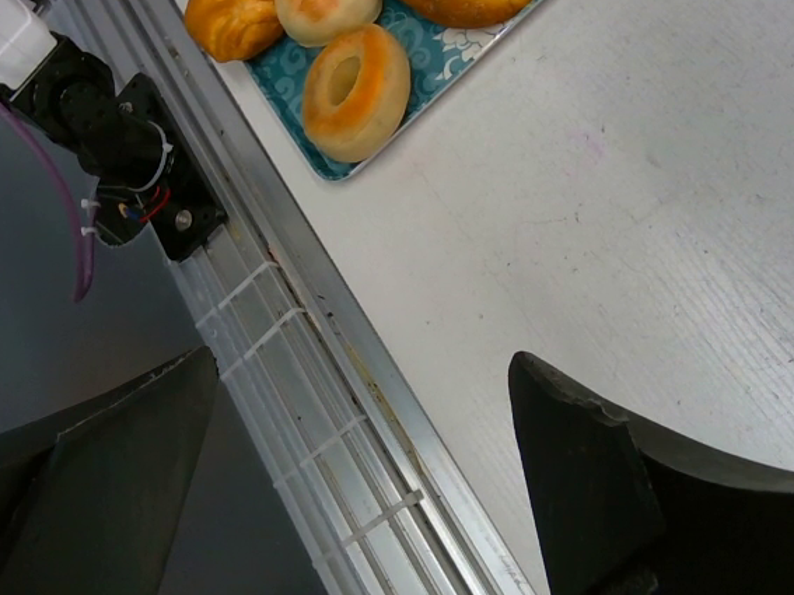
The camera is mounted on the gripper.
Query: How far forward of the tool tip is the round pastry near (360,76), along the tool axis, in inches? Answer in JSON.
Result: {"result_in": 10.7}
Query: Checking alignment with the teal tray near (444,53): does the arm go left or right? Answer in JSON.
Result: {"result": "right"}
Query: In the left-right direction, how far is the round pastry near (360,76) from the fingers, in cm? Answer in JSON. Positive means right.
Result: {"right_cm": -1.2}
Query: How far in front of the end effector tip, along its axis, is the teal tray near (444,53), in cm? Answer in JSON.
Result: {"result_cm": 30.4}
